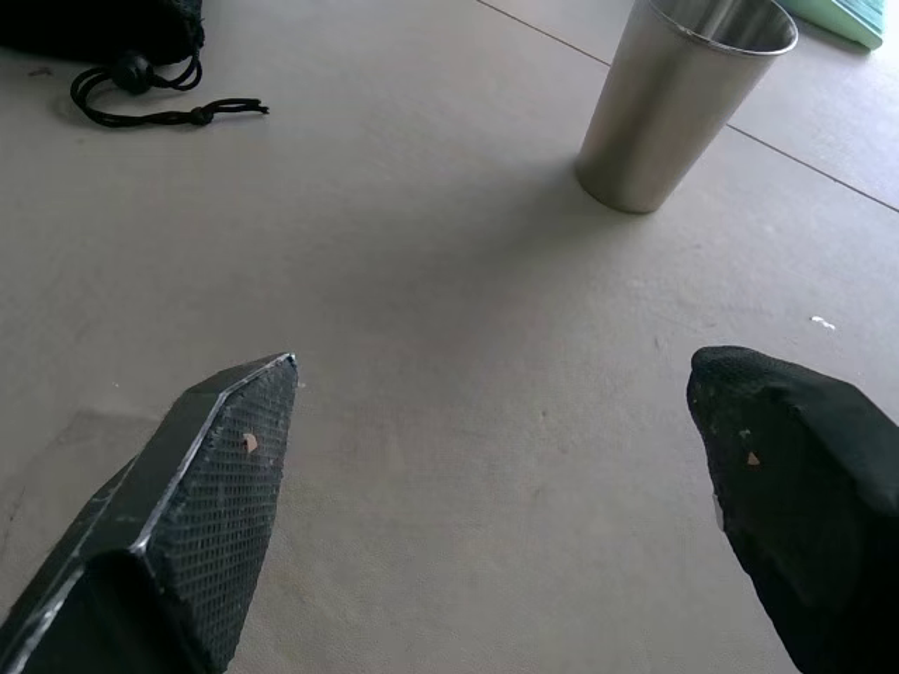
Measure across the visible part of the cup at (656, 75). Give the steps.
Real size ≈ 5.8 cm
Edges: (619, 44), (720, 129)
Size in the image = √((720 − 619)² + (129 − 44)²) = 132 px
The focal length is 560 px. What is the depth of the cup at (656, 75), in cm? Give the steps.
Distance = focal length × real size / size in the image = 560 × 5.8 / 132 = 24.6 cm
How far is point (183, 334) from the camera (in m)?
0.188
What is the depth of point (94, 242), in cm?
20.2
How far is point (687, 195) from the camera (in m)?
0.287
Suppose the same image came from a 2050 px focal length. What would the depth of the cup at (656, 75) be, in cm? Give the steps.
Distance = focal length × real size / size in the image = 2050 × 5.8 / 132 = 90.1 cm
